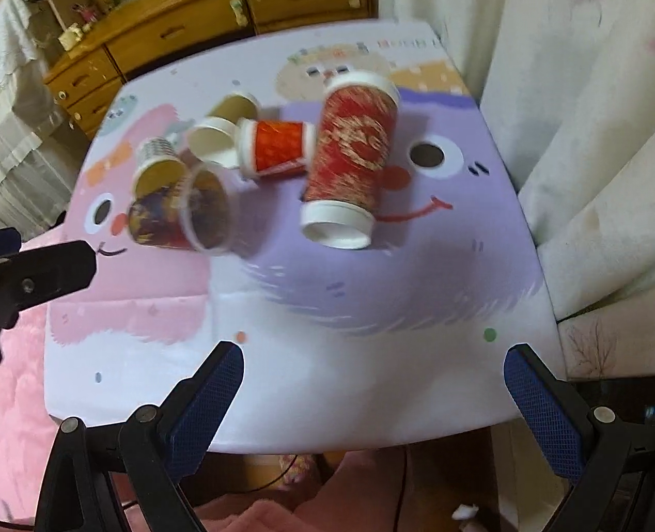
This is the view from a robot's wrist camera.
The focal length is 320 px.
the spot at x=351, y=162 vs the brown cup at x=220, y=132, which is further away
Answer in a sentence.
I'd go with the brown cup.
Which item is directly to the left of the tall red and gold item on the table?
The small red cup
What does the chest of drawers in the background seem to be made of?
Wood
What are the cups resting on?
A table with a cartoon-print cover
